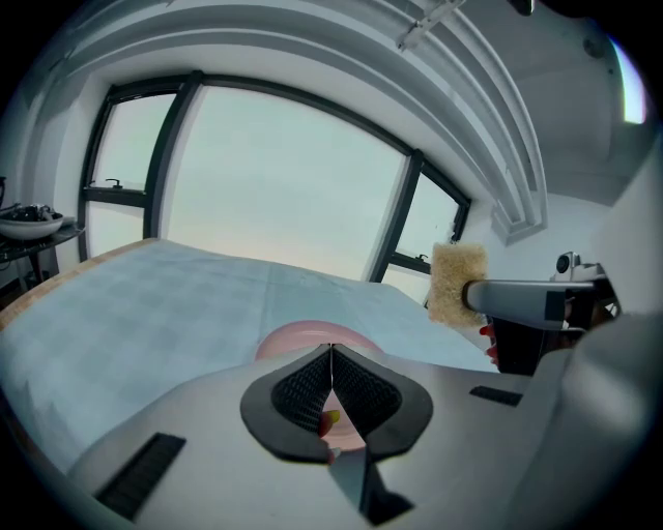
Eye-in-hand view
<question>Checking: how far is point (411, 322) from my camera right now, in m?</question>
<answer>roughly 0.541 meters</answer>
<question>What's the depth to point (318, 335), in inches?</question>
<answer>roughly 12.1 inches</answer>
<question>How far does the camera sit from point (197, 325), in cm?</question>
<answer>roughly 24.2 centimeters</answer>
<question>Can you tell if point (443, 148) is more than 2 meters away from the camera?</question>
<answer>no</answer>
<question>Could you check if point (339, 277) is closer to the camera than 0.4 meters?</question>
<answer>no</answer>
